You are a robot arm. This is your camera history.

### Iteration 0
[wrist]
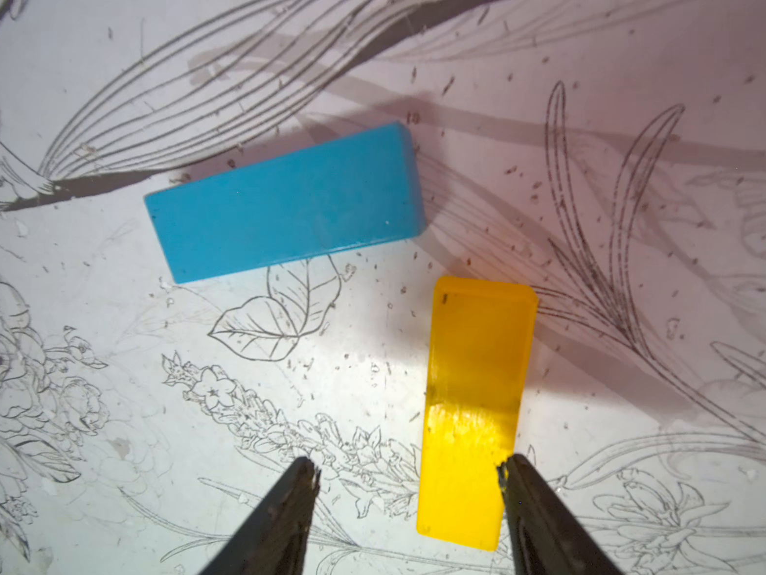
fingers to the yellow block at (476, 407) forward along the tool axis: 0.013 m

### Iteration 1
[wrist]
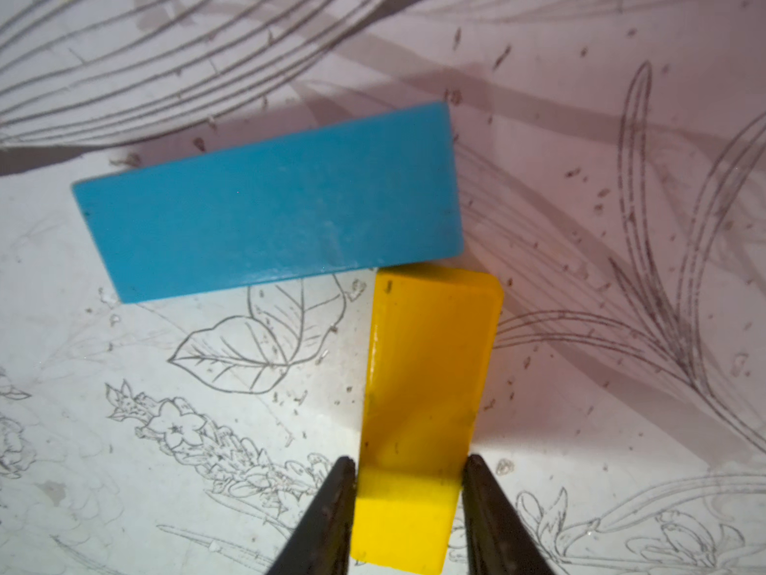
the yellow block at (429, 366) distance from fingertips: 0.035 m
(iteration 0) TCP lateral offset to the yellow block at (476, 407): Right 0.020 m
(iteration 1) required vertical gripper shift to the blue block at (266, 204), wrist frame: Up 0.070 m
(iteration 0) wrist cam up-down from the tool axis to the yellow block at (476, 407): Up 0.012 m
